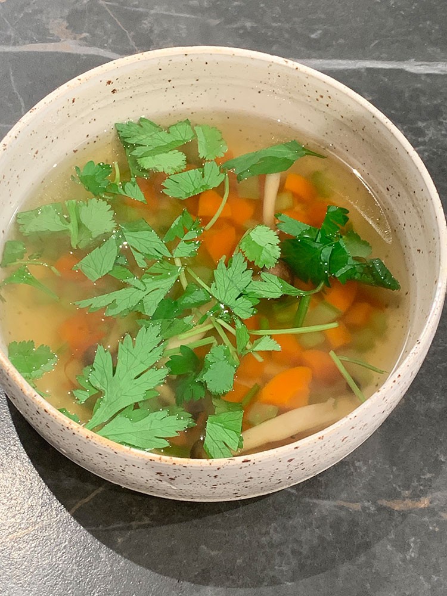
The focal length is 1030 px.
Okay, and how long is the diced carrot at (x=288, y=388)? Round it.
~2 cm.

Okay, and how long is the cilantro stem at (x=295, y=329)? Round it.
~3 cm.

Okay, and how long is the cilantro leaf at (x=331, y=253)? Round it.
~4 cm.

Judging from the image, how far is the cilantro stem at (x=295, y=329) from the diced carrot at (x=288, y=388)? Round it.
~2 cm.

